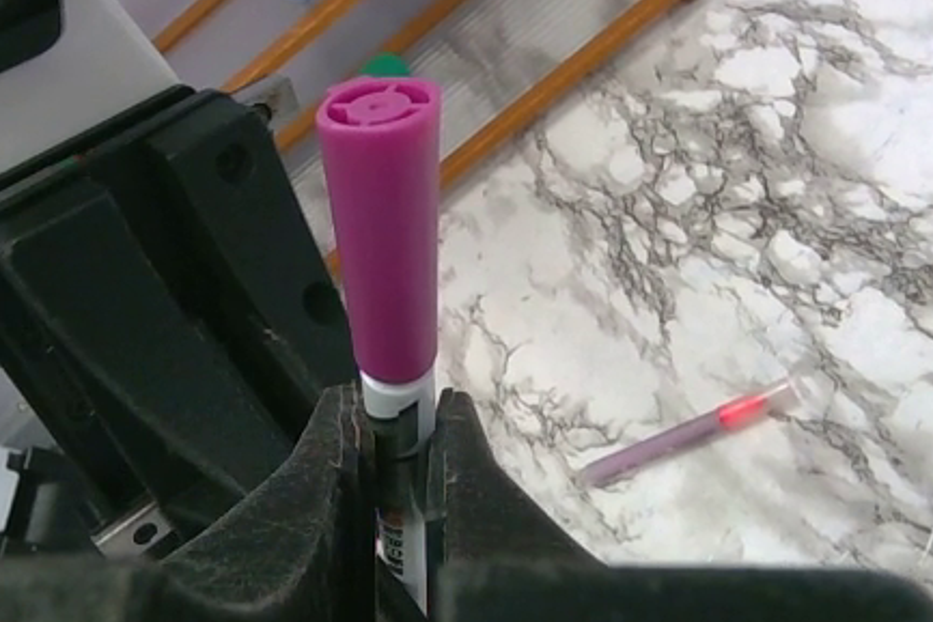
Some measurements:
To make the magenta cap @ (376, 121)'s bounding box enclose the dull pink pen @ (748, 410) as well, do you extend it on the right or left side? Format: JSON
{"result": "right"}
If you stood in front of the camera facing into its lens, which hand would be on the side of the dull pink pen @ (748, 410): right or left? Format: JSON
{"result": "left"}
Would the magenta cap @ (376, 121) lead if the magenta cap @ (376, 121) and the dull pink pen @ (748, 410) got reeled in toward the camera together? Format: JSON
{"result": "yes"}
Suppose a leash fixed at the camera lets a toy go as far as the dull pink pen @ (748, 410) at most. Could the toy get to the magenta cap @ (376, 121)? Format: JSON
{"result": "yes"}
